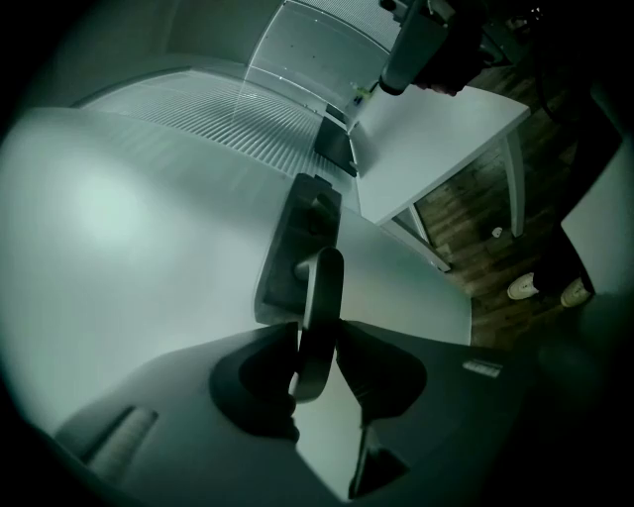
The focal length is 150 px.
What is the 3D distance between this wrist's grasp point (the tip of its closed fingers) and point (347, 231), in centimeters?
38.1

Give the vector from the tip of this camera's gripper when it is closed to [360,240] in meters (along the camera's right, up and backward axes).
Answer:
(0.135, 0.089, -0.361)

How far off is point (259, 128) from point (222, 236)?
0.56m

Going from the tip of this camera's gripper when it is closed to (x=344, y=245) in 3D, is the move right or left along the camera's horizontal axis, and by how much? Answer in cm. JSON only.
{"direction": "right", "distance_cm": 7.5}

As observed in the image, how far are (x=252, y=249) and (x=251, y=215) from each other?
87 mm

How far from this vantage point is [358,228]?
493 millimetres

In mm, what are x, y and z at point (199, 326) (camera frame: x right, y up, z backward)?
(-192, -125, -194)

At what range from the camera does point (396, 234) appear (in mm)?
546

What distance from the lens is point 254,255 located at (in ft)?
0.96

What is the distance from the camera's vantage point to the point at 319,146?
57.7cm

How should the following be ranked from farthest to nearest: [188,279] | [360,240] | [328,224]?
[360,240], [188,279], [328,224]

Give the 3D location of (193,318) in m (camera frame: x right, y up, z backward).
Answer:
(-0.203, -0.112, -0.195)

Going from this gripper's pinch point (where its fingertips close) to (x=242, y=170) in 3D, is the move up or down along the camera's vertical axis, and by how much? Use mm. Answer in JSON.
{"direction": "up", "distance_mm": 279}

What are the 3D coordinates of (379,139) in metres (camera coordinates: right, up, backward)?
(0.310, 0.545, -0.593)

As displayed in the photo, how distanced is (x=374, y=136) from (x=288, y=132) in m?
0.45

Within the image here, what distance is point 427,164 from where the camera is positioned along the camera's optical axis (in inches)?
12.78

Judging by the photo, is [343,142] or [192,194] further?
[343,142]

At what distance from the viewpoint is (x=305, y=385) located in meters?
0.08

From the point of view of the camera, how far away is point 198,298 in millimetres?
213

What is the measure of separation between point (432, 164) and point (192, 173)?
2.030 feet

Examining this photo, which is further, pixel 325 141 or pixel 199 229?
pixel 325 141

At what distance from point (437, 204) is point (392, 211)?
3.171 ft

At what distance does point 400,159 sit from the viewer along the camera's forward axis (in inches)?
16.84

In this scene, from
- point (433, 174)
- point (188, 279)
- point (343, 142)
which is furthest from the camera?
point (343, 142)

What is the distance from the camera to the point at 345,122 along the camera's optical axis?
4.098 ft

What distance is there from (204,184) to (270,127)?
1.659 feet

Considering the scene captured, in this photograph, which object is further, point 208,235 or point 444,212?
point 444,212
